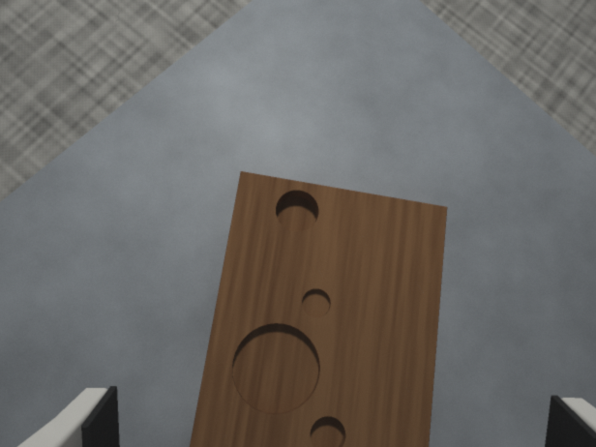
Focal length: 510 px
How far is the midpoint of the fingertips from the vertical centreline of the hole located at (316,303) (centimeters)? 4.7 cm.
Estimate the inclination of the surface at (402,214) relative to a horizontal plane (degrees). 0 deg.
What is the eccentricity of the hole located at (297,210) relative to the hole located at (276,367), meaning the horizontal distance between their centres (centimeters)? 9.2 cm.
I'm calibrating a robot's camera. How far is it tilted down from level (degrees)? 74 deg.
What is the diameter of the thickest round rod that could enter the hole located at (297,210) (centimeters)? 2.6 cm.
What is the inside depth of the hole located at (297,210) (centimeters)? 1.2 cm.
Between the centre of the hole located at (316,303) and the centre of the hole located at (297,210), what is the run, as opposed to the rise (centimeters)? 5.6 cm.
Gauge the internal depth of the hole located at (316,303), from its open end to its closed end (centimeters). 0.4 cm.
